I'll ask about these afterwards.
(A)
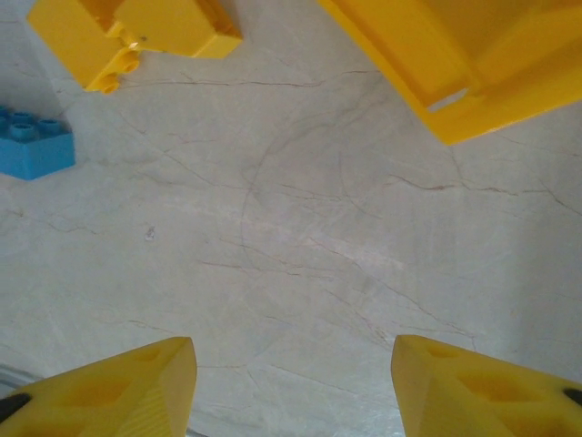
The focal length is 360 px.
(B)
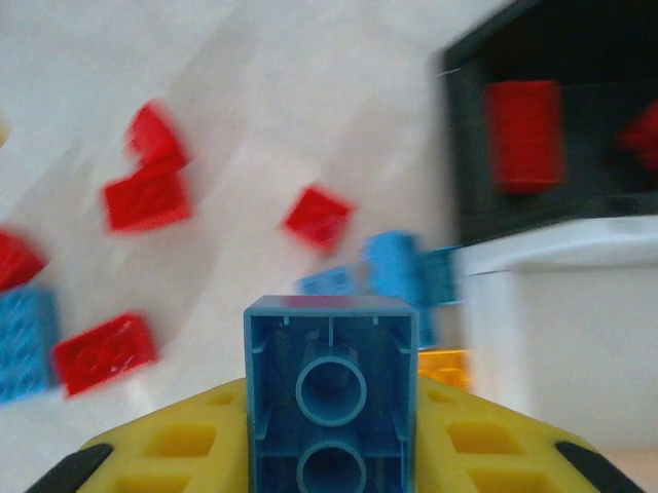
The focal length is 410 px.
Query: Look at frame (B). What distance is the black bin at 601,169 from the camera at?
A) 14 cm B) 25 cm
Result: B
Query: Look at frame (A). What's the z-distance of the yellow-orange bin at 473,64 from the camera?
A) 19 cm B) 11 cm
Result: B
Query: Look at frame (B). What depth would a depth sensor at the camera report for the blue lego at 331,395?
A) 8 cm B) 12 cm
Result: A
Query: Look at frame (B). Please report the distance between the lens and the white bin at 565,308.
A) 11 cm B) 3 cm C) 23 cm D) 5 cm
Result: C
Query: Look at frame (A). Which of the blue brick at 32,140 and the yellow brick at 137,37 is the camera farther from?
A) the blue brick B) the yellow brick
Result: A
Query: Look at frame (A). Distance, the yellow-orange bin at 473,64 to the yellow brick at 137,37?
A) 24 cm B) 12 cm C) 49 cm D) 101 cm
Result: B
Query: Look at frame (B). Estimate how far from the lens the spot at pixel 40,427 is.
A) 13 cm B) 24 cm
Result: B
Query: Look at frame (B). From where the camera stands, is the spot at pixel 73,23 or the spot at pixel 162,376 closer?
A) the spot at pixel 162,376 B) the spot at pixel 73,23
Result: A
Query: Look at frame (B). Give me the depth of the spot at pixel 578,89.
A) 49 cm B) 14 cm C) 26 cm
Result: C
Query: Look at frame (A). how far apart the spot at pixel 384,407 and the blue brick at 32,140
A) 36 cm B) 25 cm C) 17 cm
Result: B
